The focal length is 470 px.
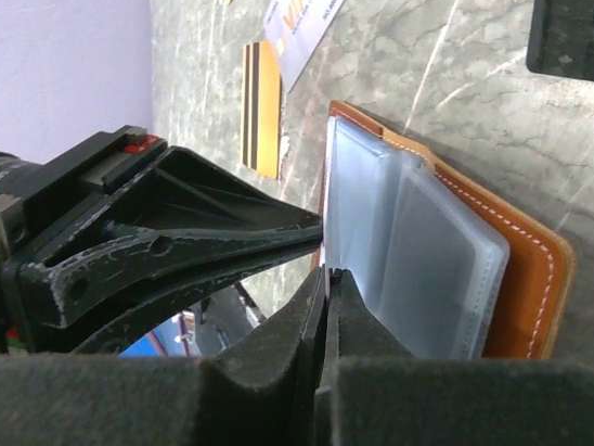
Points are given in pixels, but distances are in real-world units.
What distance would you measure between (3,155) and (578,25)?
214mm

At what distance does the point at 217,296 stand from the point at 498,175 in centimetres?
35.3

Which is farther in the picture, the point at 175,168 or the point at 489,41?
the point at 175,168

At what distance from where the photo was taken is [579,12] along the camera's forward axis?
11.0cm

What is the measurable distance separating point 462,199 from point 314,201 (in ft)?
0.460

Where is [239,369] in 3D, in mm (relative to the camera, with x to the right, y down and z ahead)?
(-8, 22, 72)

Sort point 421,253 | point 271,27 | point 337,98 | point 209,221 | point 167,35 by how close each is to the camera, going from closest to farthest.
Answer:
point 421,253, point 209,221, point 337,98, point 271,27, point 167,35

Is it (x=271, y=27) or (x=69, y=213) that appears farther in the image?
(x=271, y=27)

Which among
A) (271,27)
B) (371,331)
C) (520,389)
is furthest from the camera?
(271,27)

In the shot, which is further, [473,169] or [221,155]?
[221,155]

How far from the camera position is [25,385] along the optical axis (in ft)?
0.112

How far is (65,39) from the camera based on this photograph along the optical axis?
0.691m

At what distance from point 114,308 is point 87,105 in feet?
2.087

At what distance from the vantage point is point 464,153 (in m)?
0.154

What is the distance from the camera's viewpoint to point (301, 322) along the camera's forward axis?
97mm

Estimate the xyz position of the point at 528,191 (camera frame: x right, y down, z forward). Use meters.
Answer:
(0.068, -0.009, 0.131)

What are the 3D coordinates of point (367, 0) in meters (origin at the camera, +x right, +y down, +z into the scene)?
(0.031, -0.096, 0.199)

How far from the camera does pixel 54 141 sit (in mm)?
732

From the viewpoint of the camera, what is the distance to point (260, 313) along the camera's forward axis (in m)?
0.355

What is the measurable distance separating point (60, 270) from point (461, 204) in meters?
0.120

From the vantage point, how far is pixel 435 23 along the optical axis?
16.2 centimetres

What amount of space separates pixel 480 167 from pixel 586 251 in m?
0.044

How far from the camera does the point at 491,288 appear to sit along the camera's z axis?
10.3cm
